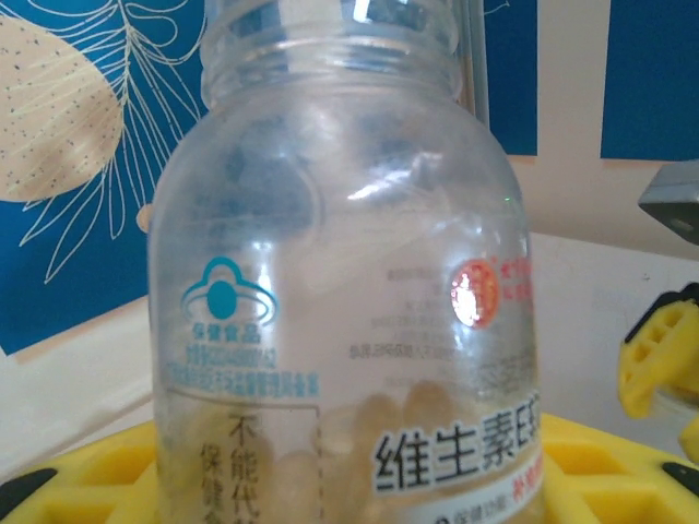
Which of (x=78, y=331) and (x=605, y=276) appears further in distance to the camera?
(x=605, y=276)

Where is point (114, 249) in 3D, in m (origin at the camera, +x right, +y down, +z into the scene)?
(-0.276, -0.014, 0.499)

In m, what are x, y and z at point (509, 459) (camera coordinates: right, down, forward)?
(0.020, 0.025, 0.054)

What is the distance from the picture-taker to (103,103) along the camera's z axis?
465mm

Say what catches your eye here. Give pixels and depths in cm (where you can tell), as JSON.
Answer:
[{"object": "pills", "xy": [409, 417], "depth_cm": 5.1}, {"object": "clear round bottle", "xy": [350, 274]}]

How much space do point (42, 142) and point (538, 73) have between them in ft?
2.429

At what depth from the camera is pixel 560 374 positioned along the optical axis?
45.9 cm

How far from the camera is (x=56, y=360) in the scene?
18.99 inches

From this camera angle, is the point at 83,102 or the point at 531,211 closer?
the point at 83,102

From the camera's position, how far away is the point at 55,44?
429 millimetres

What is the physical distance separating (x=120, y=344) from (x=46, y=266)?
0.124 meters

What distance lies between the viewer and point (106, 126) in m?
0.471

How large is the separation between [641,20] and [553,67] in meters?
0.134

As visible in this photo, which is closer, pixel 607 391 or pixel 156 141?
pixel 607 391

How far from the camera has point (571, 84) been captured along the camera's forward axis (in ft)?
2.310

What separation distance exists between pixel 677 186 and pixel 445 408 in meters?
0.205

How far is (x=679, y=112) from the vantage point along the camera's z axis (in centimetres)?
60.8

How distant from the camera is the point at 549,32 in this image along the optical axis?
703mm
